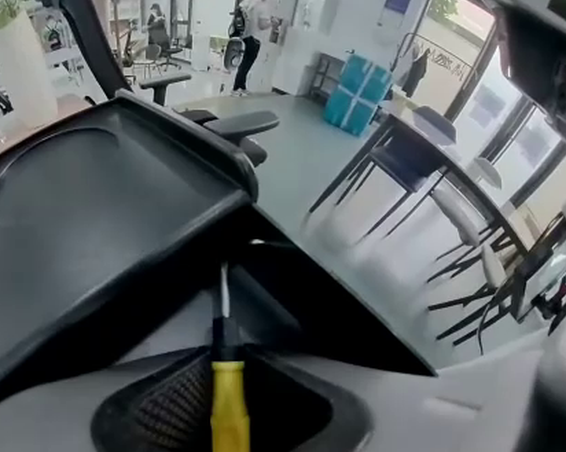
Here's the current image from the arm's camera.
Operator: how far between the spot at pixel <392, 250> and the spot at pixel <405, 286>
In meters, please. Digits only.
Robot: 0.3
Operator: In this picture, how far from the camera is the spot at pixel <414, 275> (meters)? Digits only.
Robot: 1.4
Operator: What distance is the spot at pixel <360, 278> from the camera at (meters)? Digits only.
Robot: 1.3
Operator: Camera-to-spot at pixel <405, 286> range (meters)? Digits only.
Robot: 1.4
